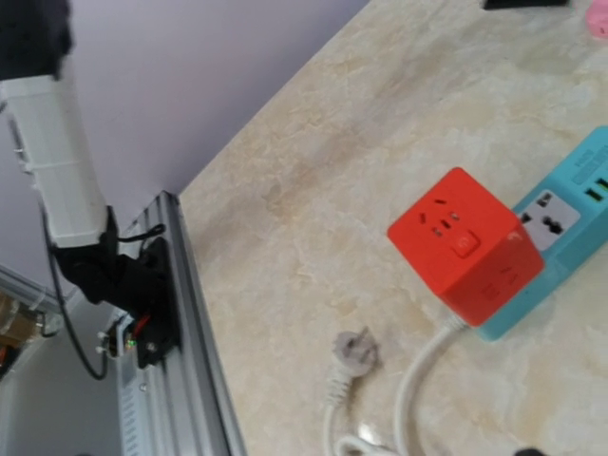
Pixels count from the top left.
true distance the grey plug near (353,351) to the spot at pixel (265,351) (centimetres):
11.9
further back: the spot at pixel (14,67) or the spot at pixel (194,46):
spot at pixel (194,46)
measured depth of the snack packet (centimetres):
Can't see any snack packet.
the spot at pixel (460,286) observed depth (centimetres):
24.4
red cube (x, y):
(465,242)
